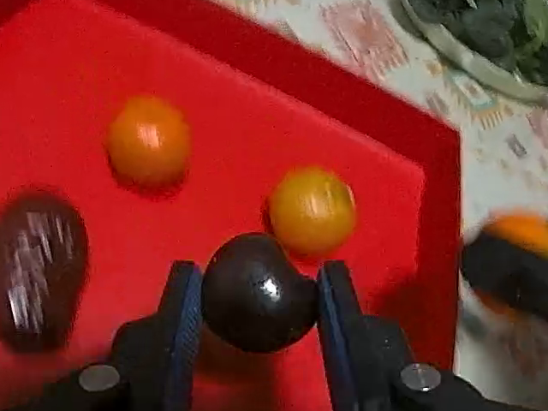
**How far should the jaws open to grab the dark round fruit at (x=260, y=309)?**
0.028 m

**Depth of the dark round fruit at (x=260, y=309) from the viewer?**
0.112 m

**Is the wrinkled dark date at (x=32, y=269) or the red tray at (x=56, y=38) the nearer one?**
the wrinkled dark date

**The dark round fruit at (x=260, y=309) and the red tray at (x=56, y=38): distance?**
0.184 m

